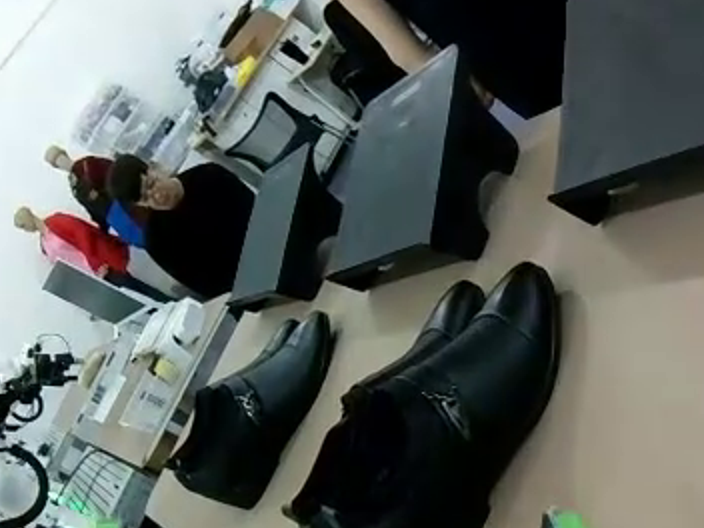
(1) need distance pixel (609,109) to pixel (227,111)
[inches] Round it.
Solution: Approximately 158 inches.
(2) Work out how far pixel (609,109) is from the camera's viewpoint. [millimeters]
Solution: Around 524 millimeters.
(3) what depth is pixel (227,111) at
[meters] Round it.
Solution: Looks like 4.34 meters.
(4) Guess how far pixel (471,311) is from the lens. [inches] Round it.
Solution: The depth is 25 inches.
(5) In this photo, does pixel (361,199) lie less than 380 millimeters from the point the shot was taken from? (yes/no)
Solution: No
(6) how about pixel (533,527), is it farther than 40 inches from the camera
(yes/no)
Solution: No
